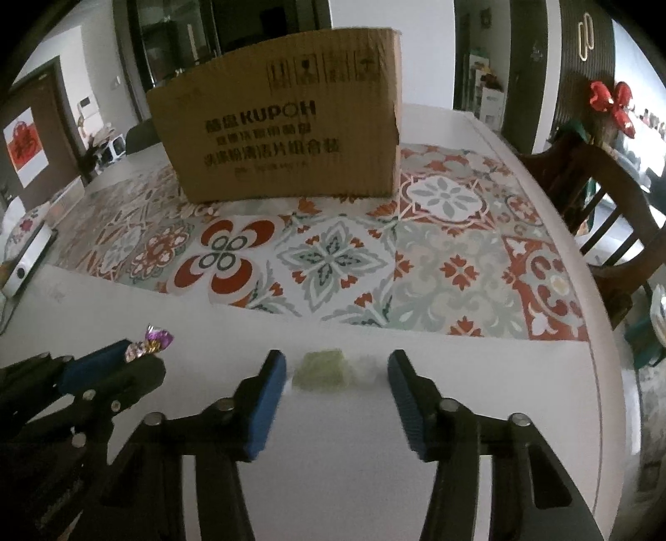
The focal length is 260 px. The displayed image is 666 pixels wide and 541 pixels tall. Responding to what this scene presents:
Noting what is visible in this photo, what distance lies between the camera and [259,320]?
0.151 meters

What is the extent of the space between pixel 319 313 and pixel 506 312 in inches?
4.63

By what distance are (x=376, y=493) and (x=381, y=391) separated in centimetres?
5.2

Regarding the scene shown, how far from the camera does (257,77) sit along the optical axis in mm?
136

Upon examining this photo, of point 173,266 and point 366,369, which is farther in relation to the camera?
point 173,266

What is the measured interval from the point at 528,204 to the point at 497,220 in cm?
6.7

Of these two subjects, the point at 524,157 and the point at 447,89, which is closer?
the point at 524,157

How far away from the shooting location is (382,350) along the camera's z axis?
13.2 cm

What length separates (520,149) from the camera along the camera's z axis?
1.937 metres

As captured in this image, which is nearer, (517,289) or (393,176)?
(517,289)

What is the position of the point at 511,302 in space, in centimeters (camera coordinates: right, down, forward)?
(11.4, 1.0, 14.0)

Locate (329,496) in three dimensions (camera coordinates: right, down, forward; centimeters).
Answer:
(-0.3, 9.5, 8.8)

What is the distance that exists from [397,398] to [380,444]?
0.089ft

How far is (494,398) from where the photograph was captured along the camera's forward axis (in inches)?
4.18

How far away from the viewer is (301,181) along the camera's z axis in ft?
0.707

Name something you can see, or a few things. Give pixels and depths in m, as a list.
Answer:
- blurry pale-green wrapped sweet (320, 371): 0.127 m

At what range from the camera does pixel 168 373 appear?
0.131 m

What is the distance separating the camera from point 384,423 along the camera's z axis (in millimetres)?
108
